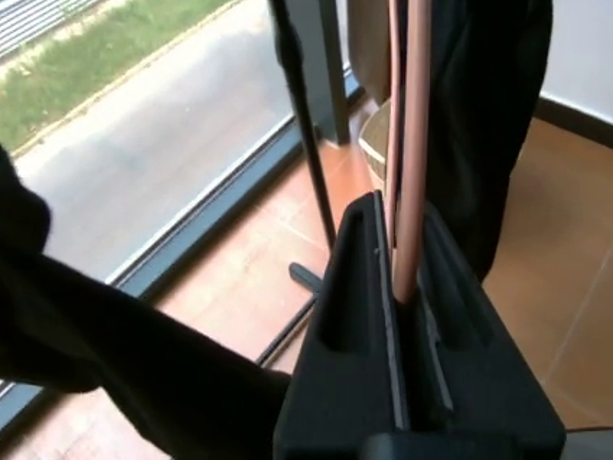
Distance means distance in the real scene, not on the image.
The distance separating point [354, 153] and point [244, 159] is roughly 1.2 feet.
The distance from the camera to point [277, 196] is 4.8 feet.
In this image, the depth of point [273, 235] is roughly 4.6 feet.
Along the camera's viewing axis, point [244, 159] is 5.0 feet out.
